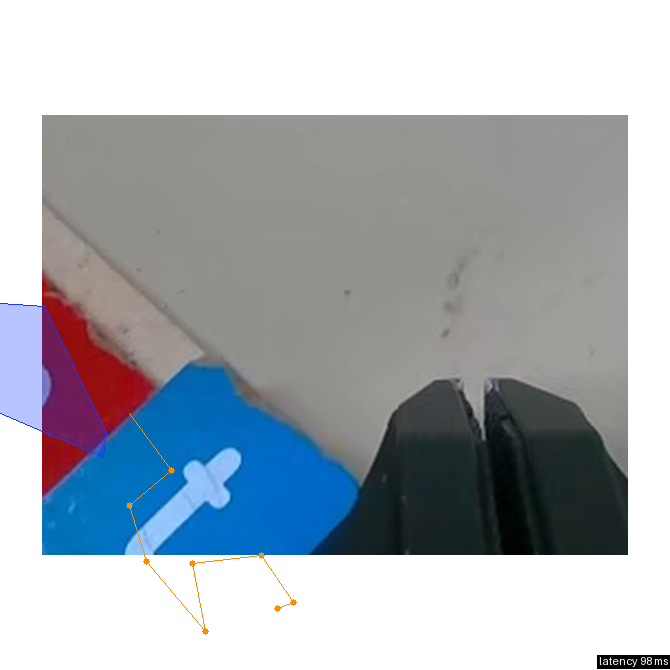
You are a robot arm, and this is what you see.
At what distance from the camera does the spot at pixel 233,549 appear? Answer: Around 99 mm.
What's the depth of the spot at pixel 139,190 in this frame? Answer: Around 166 mm.
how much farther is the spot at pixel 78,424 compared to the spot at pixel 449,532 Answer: Around 46 mm.
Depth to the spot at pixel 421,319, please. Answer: Around 133 mm.
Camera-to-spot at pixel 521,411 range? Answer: Around 87 mm.
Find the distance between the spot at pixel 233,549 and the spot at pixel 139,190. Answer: Around 88 mm.
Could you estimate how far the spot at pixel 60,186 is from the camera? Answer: Around 171 mm.
